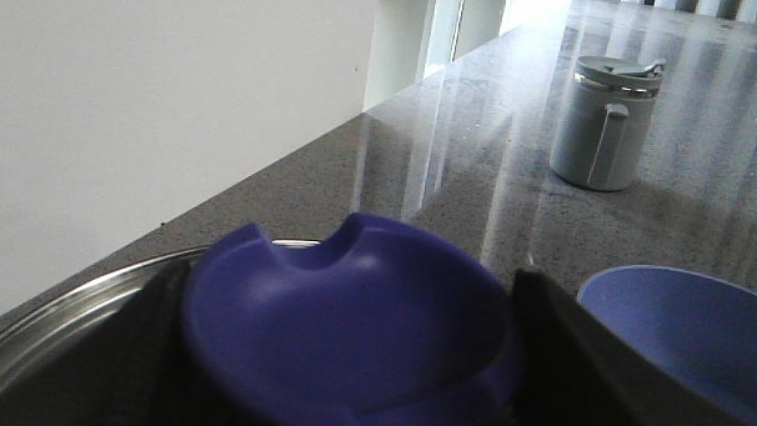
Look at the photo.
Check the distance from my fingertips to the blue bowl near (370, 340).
0.015m
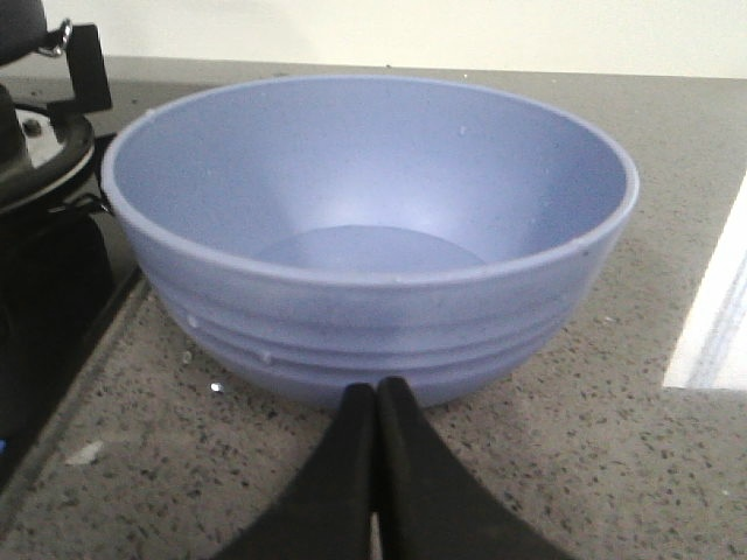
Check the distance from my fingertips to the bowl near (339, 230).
0.142m
